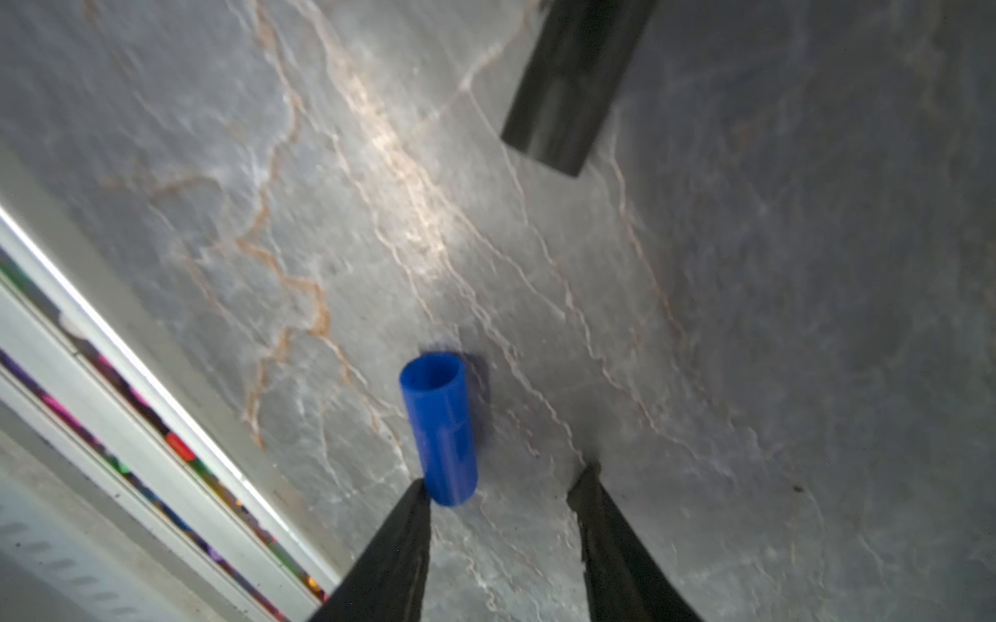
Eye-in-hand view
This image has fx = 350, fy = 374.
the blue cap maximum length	38 mm
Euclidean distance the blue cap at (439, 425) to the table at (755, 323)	69 mm
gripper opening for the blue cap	14 mm
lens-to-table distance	71 mm
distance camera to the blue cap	77 mm
